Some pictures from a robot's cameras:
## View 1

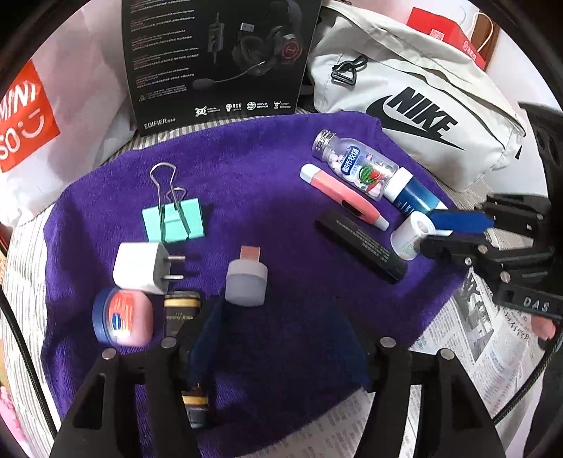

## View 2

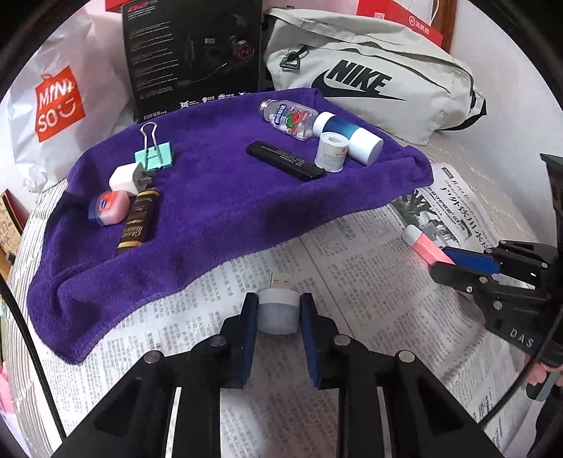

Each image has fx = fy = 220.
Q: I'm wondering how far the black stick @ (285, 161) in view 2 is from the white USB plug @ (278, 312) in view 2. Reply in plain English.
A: Just about 5.4 inches.
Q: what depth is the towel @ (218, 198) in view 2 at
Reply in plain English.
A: I'd estimate 6.7 inches.
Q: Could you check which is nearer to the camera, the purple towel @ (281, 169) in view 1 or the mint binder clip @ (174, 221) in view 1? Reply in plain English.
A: The closer one is the mint binder clip.
